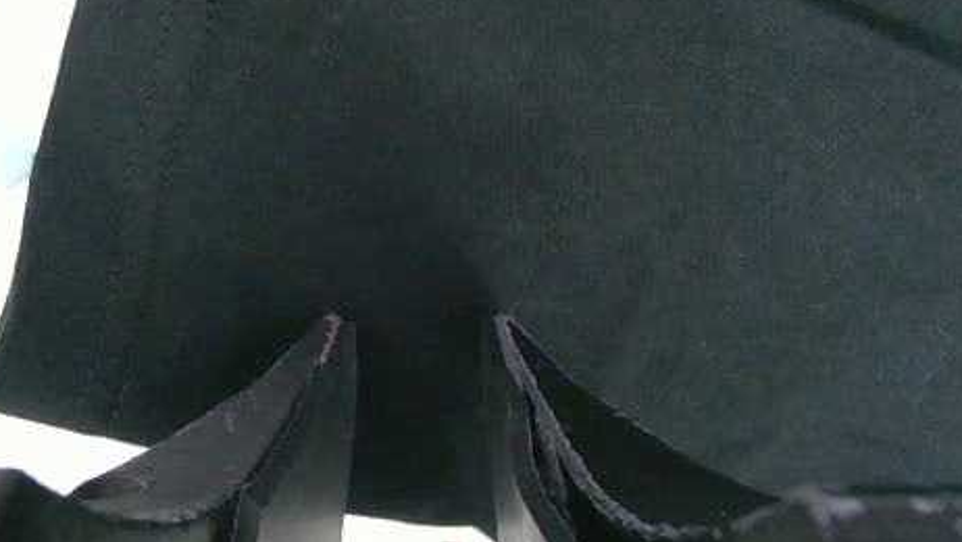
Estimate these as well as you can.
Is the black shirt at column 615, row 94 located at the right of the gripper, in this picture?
yes
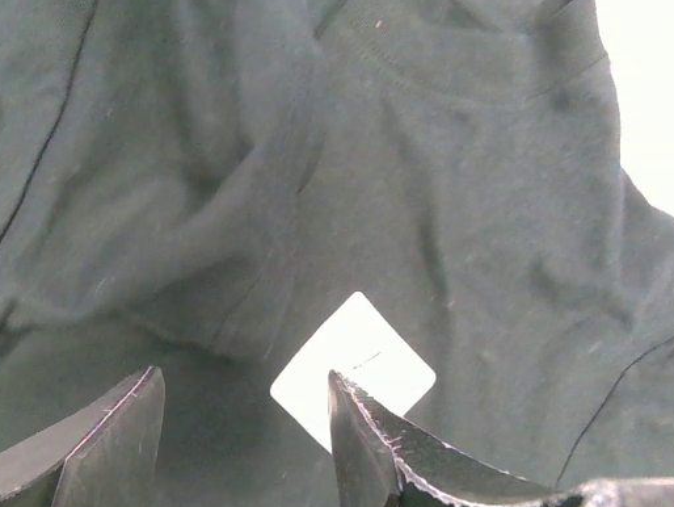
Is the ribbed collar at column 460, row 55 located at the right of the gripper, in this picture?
yes
